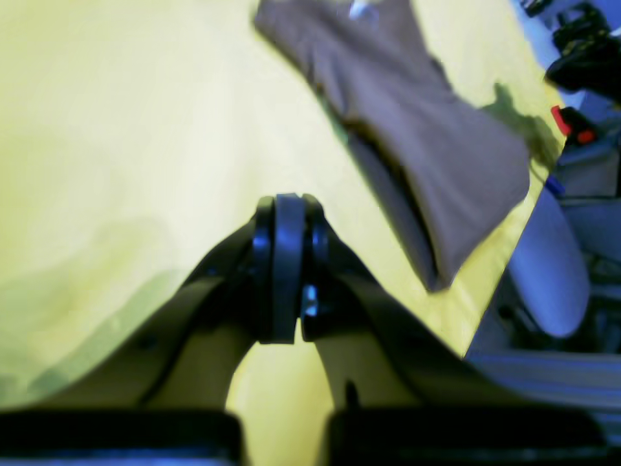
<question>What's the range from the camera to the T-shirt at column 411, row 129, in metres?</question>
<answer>~0.33 m</answer>
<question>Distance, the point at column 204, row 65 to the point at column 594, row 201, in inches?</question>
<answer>~61 in</answer>
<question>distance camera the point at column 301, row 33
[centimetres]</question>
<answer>~28 cm</answer>
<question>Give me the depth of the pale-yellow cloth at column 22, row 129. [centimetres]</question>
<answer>~15 cm</answer>
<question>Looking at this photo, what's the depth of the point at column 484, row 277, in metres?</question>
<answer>~0.37 m</answer>
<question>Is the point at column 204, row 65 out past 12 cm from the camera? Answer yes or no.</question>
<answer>Yes</answer>
